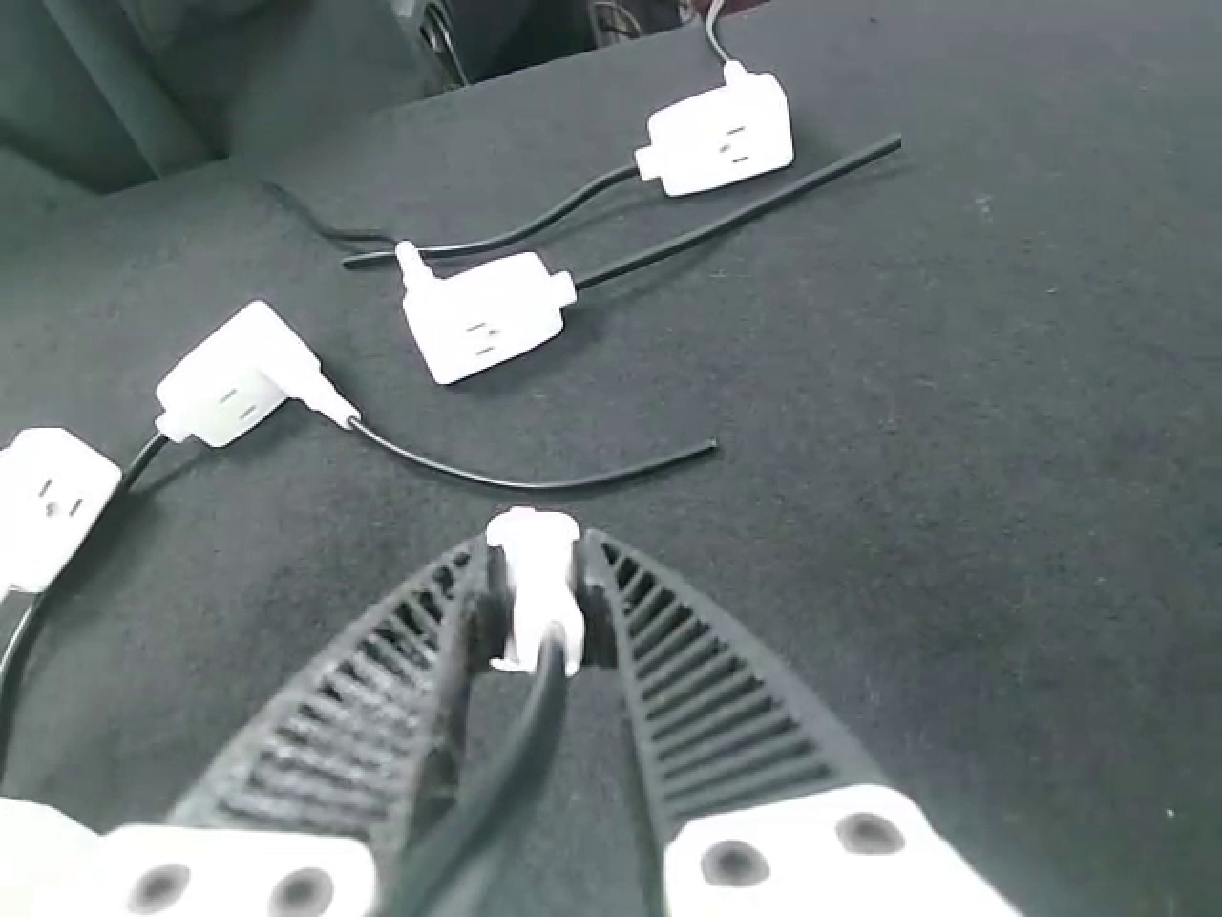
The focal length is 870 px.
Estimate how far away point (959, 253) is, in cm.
27.7
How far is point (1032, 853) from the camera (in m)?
0.180
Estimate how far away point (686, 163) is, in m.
0.314
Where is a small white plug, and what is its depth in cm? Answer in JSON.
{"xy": [252, 363], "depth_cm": 29.7}
